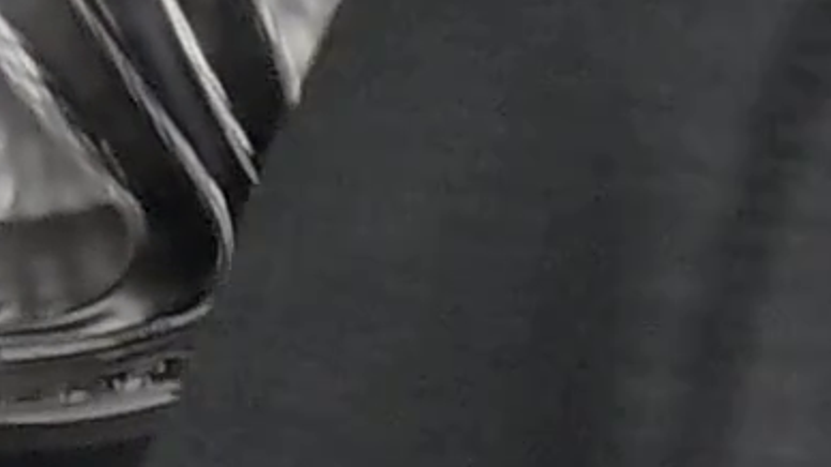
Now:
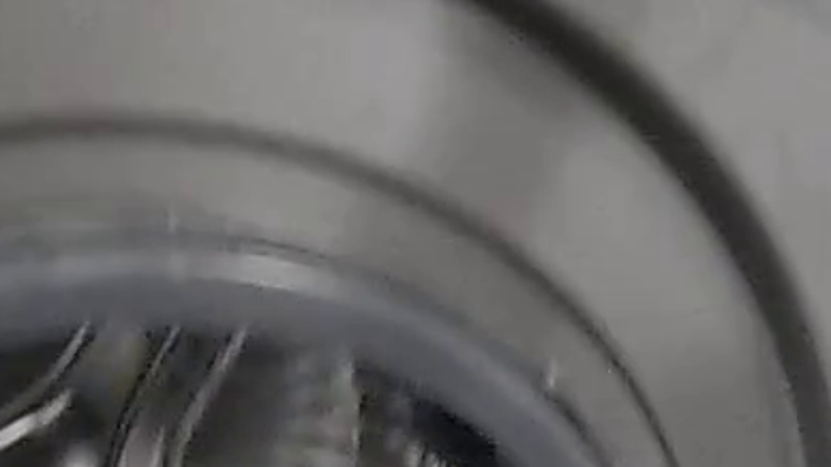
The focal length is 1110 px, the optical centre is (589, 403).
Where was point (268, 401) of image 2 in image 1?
out of view
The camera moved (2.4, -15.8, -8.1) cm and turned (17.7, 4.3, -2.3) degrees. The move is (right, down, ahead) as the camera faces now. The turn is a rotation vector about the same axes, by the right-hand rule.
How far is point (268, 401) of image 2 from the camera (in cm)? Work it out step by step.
Same point in image 1: out of view, so can't triangulate
Depth ≈ 57.0 cm
